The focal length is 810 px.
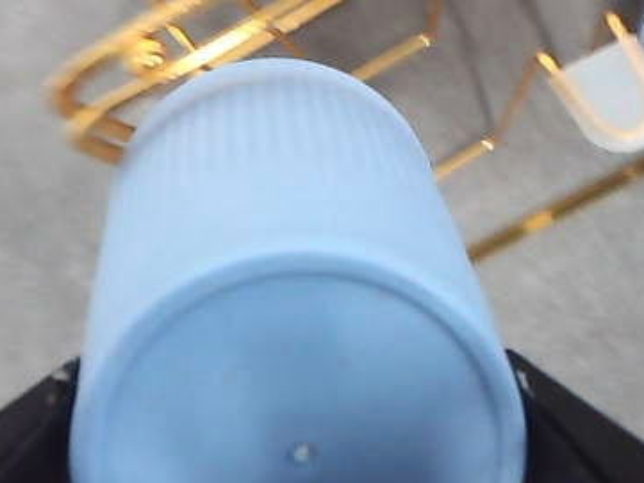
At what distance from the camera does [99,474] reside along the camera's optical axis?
100 millimetres

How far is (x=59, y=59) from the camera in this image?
36.4cm

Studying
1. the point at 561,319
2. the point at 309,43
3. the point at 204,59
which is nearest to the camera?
the point at 204,59

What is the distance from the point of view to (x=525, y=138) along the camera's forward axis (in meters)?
0.328

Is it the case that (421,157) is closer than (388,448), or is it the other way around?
(388,448)

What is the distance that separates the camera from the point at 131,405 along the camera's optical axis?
9.8cm

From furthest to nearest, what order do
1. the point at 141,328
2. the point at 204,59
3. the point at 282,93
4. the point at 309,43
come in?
the point at 309,43, the point at 204,59, the point at 282,93, the point at 141,328

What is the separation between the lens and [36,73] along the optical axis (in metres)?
0.365

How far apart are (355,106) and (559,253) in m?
0.207

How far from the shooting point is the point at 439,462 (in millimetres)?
105

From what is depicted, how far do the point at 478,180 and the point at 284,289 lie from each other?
246 millimetres

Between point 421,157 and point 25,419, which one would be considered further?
point 421,157

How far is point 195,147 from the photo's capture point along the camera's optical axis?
126 mm

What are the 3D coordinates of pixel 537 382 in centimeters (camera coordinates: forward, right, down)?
(11.2, 2.9, 1.9)

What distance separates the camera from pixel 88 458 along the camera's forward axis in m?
0.099

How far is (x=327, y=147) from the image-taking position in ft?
0.397

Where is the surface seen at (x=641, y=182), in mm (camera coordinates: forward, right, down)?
(320, 124, -23)

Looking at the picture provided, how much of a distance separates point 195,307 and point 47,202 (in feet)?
0.950

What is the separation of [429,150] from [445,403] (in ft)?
0.789

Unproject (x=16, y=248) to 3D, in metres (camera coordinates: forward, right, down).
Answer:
(0.363, -0.138, 0.003)

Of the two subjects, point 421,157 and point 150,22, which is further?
point 150,22

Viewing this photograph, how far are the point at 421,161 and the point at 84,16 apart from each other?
26.9cm
